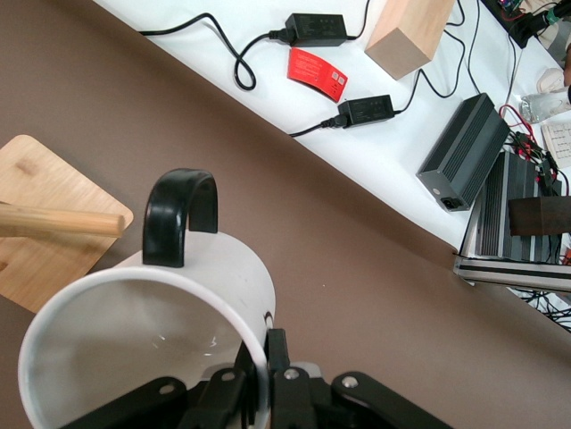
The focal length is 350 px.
Estimate the camera's range to the spot at (20,83). Use inches. -> 16.4
Given 49 inches, is the spot at (170,29) nearer the camera than that? Write 1 for yes and 0 for no. -> 1
Depth estimate for the spot at (219,133), please. Use inches. -> 20.7
Compute the depth of the spot at (351,339) in camera coordinates. Use inches. -> 24.2
Length of the straight line joining the spot at (170,29) and the spot at (20,83) in inches? -> 8.2
Estimate depth: the spot at (387,75). Use inches. -> 27.2
What's the depth to the spot at (219,256) in inches? -> 6.0
What is the true 3D distance from the spot at (35,144) to the spot at (351,339) in inches? -> 21.8
